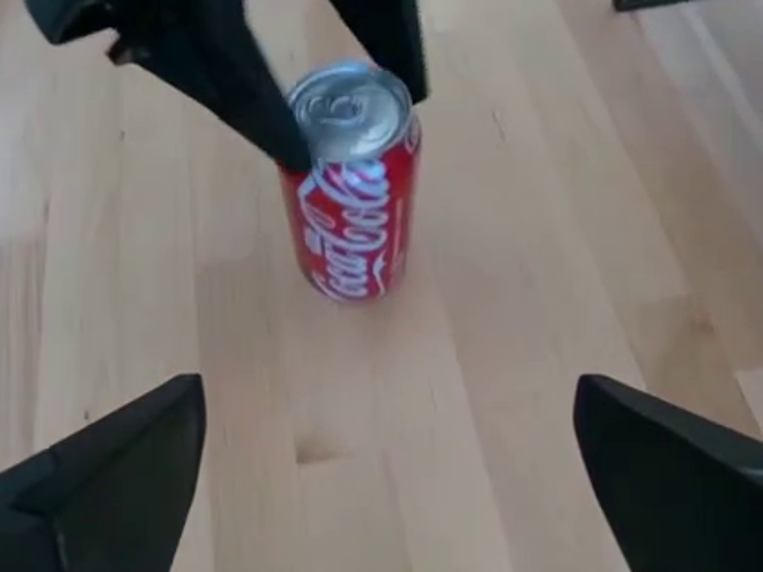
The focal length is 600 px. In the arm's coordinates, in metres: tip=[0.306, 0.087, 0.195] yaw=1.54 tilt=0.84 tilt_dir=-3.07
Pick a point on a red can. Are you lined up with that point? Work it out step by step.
Red can: pixel (353, 182)
Spot straight below the gripper: (408, 540)
Offset right in the picture ≈ -0.015 m
Offset up in the picture ≈ 0.122 m
Picture right, in the arm's axes = (cos(yaw), sin(yaw)) = (cos(1.54), sin(1.54)) = (0.031, 1.000)
Picture up, in the arm's axes = (-sin(yaw), cos(yaw)) = (-1.000, 0.031)
Move = offset right · picture right + offset up · picture up = -0.015 · (0.031, 1.000) + 0.122 · (-1.000, 0.031) = (-0.122, -0.011) m
Goal = tip + move = (0.306, 0.087) + (-0.122, -0.011) = (0.184, 0.076) m
Distance to move = √((-0.122)² + (-0.011)²) = 0.122 m
Lined up (within 0.02 m)? 0.122 ≥ 0.02, so no
